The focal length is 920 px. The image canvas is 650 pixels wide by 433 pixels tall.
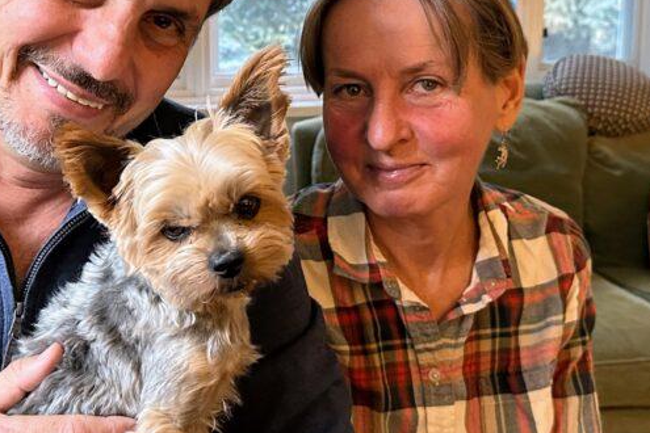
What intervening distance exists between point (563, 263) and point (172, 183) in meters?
0.84

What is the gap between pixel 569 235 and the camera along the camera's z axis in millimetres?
1634

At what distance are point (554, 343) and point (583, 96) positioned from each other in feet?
8.05

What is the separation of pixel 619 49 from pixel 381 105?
373cm

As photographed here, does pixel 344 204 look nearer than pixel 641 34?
Yes

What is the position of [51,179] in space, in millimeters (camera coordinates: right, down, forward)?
(-353, -48, 1157)

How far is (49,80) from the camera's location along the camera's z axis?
1.05 metres

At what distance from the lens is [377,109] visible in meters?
1.44

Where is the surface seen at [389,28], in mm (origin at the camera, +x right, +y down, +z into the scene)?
(98, -292, 1429)

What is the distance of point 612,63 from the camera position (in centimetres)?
391

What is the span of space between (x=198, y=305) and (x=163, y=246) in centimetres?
8

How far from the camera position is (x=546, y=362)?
155 cm

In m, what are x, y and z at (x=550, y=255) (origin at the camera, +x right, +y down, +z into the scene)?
(0.38, 0.06, 1.59)

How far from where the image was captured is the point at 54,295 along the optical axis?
3.68 ft

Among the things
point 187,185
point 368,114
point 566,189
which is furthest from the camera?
point 566,189

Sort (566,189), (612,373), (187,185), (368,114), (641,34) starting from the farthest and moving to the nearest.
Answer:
1. (641,34)
2. (566,189)
3. (612,373)
4. (368,114)
5. (187,185)

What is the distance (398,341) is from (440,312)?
3.6 inches

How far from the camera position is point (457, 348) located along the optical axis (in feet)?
5.01

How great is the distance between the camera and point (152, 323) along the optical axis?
1008mm

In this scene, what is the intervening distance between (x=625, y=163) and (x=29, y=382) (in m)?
3.17

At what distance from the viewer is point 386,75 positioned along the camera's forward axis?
4.72 feet

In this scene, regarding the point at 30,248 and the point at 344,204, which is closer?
the point at 30,248

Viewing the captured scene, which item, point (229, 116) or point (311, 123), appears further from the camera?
point (311, 123)
